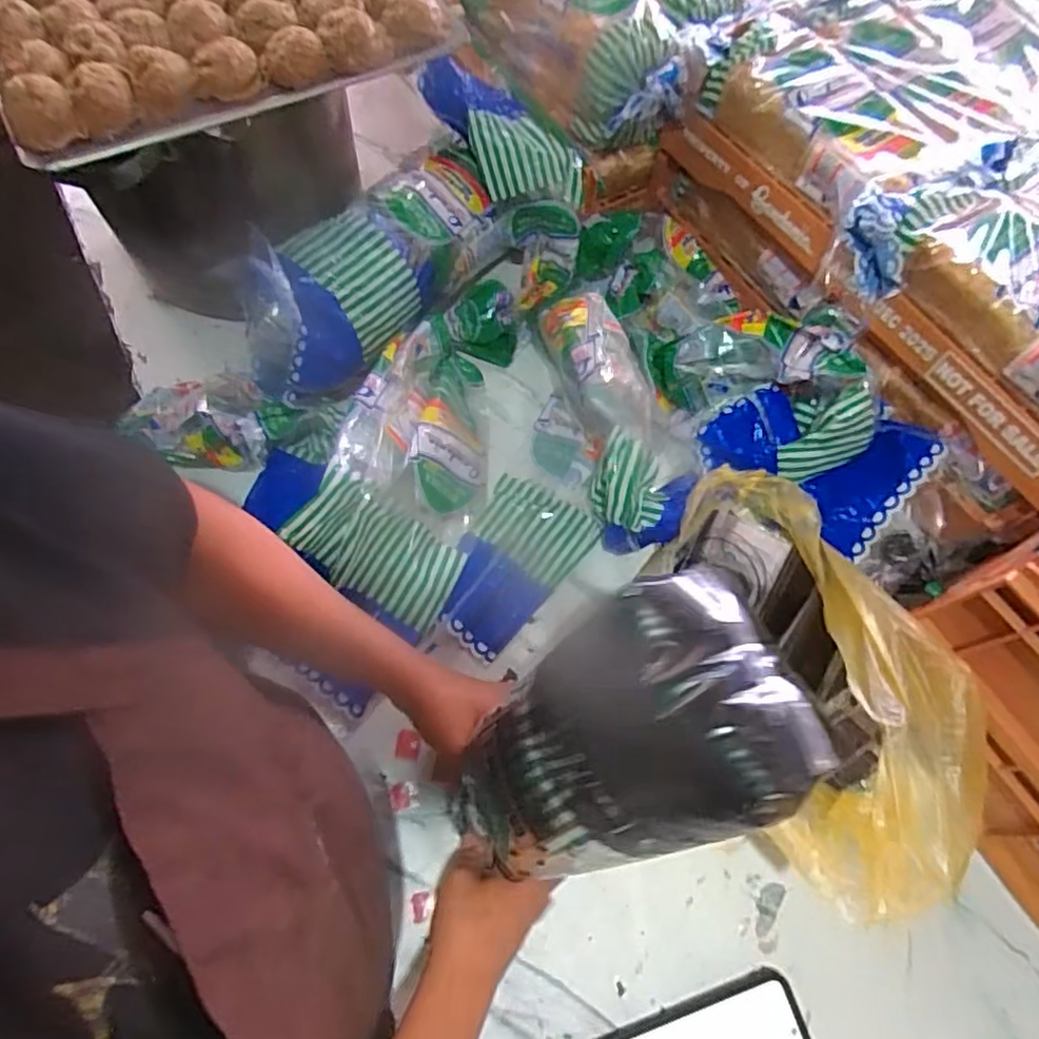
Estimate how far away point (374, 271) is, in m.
0.620
